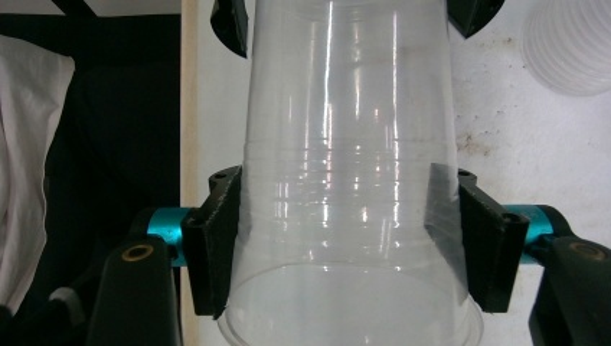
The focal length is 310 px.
Seen from the camera, pixel column 581, row 25 lies at a depth of 0.163 m.
Seen from the camera, of pixel column 95, row 178 and pixel column 221, row 146 the further one is pixel column 95, row 178.
The depth of pixel column 183, row 232 is 0.072 m.
Comparing pixel column 216, row 130 and pixel column 139, row 188, the smaller distance from the camera belongs to pixel column 216, row 130.
From the look of it, pixel column 205, row 156 is 0.202 m from the camera.
